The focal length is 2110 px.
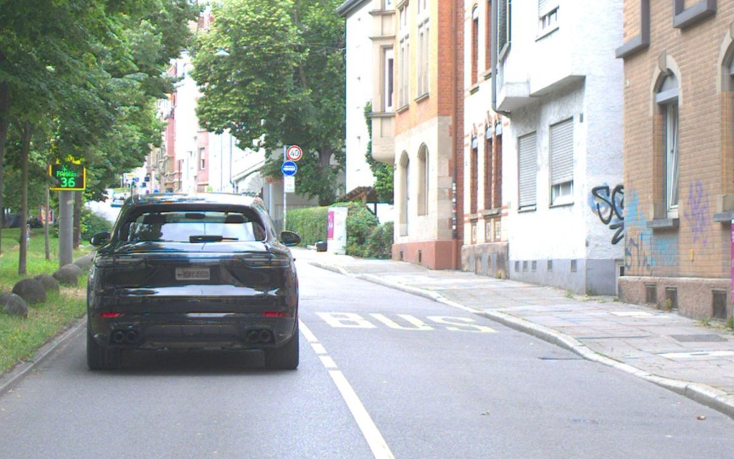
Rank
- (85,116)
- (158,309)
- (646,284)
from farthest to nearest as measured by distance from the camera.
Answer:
(85,116), (646,284), (158,309)

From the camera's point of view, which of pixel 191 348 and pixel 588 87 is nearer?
pixel 191 348

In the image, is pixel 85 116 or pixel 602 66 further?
pixel 85 116

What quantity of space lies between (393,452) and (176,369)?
6727 millimetres

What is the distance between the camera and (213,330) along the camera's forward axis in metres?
18.4

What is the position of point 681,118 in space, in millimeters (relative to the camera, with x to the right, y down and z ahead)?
(4662, -1634, 31551)

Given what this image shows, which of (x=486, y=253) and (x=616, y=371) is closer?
(x=616, y=371)

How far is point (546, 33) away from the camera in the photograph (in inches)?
1622

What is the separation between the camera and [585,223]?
38495 mm

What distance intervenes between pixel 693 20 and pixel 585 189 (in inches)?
376

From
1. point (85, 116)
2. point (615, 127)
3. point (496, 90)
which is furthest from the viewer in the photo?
point (496, 90)

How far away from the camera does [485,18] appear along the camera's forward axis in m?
57.0

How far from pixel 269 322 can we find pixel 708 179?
12214 mm

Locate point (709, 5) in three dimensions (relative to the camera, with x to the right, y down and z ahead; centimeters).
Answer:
(468, -305, 2915)

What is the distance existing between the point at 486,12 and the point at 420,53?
11492mm

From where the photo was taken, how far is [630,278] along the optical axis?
121ft

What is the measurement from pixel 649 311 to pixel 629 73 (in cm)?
748

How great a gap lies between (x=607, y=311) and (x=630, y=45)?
7.51m

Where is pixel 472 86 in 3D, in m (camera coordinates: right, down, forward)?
(2.81, -3.82, 56.86)

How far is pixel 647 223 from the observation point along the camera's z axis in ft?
110

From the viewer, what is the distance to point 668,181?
31.9 meters

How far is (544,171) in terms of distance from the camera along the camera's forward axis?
43380 millimetres

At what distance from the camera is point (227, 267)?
730 inches
